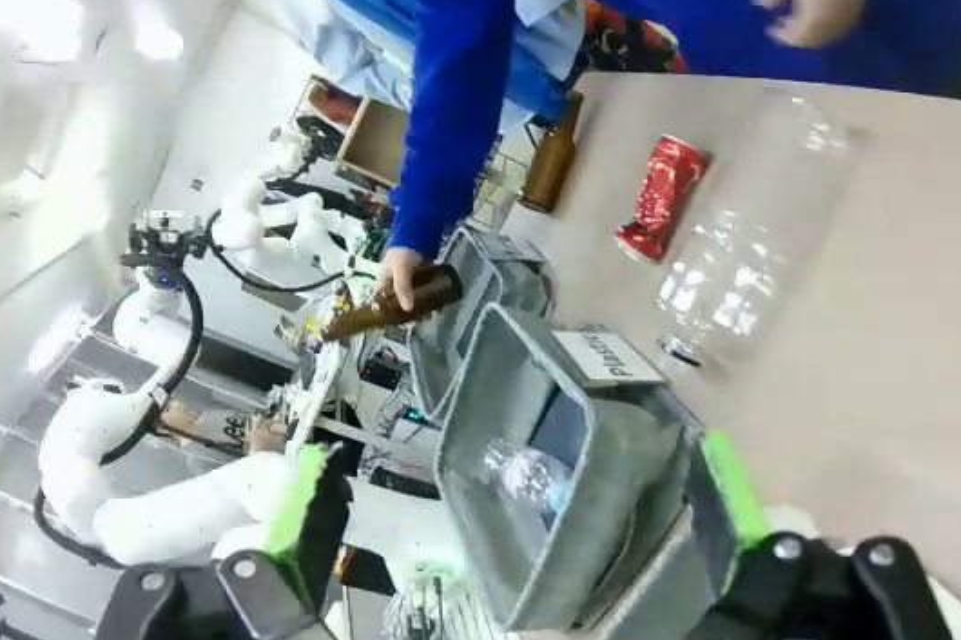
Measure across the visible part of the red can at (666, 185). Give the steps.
Physical span ≈ 11.7 cm
Edges: (634, 252), (686, 146)
Span in pixels = √((686 - 634)² + (252 - 146)²) = 118 px
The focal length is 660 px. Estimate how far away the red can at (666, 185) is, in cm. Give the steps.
Depth = focal length · physical span / span in pixels = 660 · 11.7 / 118 = 65.4 cm
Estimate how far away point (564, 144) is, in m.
0.948
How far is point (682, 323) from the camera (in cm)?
57.4
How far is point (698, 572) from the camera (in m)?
0.365
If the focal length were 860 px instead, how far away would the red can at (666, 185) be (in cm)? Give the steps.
Depth = focal length · physical span / span in pixels = 860 · 11.7 / 118 = 85.3 cm
